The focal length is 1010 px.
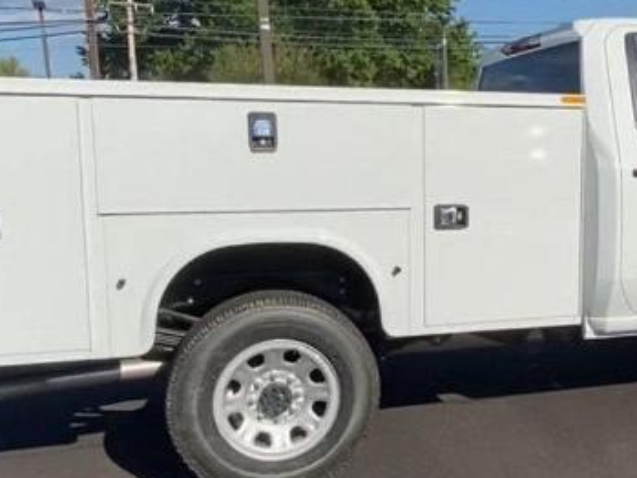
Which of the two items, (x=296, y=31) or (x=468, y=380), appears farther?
(x=296, y=31)

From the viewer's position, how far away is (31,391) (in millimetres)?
4428

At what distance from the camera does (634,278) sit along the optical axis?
15.4ft

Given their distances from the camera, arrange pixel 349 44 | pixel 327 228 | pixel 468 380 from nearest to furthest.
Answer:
pixel 327 228
pixel 468 380
pixel 349 44

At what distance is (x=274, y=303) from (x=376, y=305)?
491mm

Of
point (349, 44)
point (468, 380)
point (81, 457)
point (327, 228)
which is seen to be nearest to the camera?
point (327, 228)

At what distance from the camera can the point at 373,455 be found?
4986mm

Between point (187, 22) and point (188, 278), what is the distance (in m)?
63.8

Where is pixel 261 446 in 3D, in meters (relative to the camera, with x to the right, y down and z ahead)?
(-0.23, 0.91, 4.51)

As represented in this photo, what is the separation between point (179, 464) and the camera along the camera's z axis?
503 cm

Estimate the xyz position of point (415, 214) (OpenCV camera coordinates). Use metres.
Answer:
(0.43, -0.11, 4.43)

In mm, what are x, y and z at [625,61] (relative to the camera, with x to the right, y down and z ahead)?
(1493, -874, 4798)

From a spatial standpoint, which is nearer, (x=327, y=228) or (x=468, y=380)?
(x=327, y=228)

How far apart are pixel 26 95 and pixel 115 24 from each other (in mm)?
57638

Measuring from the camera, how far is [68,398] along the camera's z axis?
21.0 ft

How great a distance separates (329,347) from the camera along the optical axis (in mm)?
4431

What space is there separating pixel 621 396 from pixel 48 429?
3.19 m

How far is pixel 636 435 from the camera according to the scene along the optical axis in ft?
16.3

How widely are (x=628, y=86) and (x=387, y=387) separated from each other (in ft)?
8.13

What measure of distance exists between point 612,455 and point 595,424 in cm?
51

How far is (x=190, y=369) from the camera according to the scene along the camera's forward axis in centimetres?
434

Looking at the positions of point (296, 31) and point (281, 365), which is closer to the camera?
point (281, 365)

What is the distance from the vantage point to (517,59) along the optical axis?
576cm
